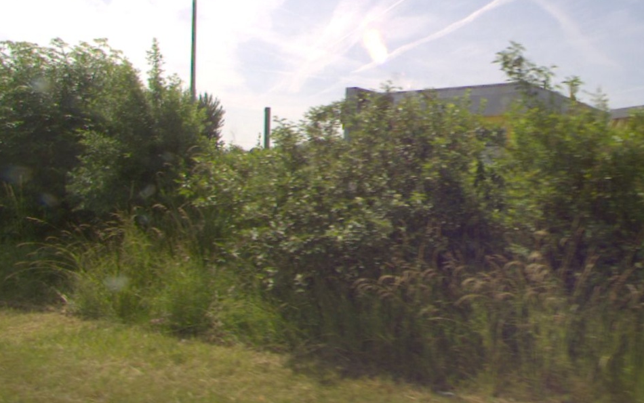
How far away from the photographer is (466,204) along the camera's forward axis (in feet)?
23.3

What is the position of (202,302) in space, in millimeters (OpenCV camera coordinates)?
(-1252, 1056, 7654)

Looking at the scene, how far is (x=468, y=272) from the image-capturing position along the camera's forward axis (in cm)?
636

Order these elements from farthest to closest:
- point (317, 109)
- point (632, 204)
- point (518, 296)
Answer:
point (317, 109) > point (518, 296) > point (632, 204)

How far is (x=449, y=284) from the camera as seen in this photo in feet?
22.0

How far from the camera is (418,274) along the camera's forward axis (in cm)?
583

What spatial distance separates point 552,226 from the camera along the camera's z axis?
615 centimetres

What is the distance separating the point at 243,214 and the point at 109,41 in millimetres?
5881

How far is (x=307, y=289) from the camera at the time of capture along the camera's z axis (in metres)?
6.82

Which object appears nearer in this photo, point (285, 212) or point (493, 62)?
point (493, 62)

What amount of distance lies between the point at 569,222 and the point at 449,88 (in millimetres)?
17434

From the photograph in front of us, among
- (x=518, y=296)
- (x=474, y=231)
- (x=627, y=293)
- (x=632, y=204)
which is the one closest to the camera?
(x=627, y=293)

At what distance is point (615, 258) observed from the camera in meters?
5.48

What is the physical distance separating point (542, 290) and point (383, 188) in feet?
6.33

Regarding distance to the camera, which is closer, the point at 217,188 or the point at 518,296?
the point at 518,296

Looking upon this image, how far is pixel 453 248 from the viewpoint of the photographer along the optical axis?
686 centimetres

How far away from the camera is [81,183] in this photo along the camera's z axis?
10.1 metres

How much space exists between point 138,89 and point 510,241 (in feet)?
21.5

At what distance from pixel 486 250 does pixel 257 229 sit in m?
2.66

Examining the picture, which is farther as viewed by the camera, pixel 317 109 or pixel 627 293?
pixel 317 109

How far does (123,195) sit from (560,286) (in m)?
6.46

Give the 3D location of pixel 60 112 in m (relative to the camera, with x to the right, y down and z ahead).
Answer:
(-4.02, -1.37, 11.50)

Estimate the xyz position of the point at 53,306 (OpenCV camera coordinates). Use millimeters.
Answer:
(-3373, 1298, 9468)
